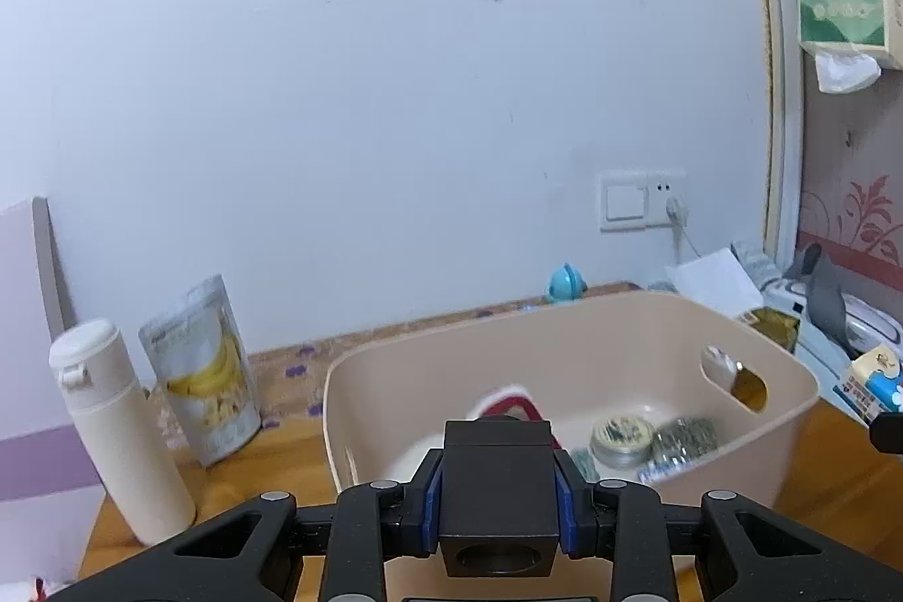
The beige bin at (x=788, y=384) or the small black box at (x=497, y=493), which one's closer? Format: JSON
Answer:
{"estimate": "small black box"}
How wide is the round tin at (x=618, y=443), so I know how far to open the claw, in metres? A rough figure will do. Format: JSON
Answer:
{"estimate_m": 0.05}
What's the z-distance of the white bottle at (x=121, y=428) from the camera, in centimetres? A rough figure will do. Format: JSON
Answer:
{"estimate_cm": 28}
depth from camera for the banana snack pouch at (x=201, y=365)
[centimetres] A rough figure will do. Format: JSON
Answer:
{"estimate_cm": 41}
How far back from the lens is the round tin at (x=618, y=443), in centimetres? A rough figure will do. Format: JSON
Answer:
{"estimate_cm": 39}
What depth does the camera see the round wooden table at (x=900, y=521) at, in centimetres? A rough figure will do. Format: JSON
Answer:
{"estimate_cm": 29}
